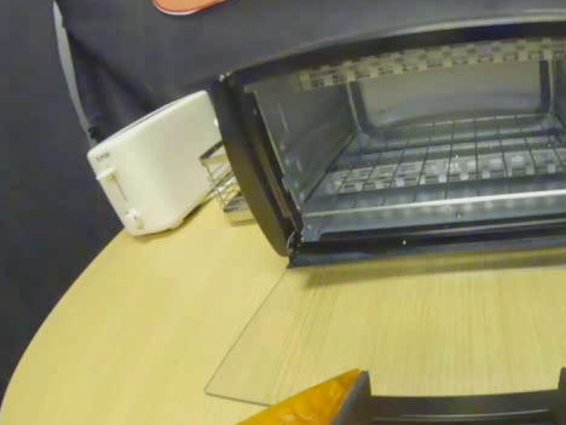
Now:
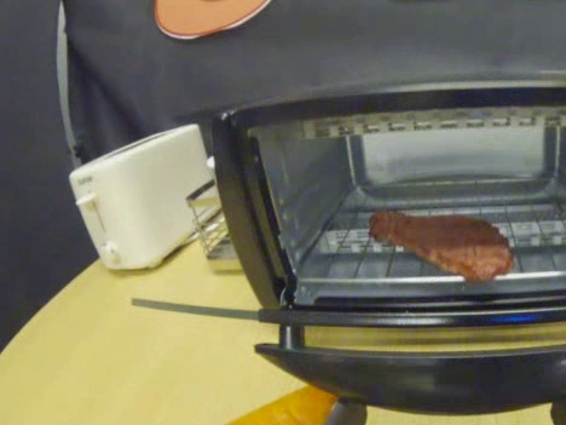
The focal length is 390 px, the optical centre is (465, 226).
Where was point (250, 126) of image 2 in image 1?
[247, 83]
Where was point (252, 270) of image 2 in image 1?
[262, 216]
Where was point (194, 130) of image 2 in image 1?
[202, 96]
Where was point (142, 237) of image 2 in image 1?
[162, 201]
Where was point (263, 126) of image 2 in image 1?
[259, 82]
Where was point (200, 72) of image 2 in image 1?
[201, 43]
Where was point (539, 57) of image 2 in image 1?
[533, 0]
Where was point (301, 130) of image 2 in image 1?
[298, 82]
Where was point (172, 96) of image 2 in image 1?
[177, 68]
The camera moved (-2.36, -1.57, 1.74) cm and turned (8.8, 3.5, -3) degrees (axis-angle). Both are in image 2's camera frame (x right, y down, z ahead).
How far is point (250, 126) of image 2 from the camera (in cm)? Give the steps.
Same point in image 1: (247, 83)
Lens distortion: too large to triangulate
Depth ≈ 20.8 cm
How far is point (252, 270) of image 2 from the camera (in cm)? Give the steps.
Same point in image 1: (262, 216)
Lens distortion: too large to triangulate
Depth ≈ 25.0 cm
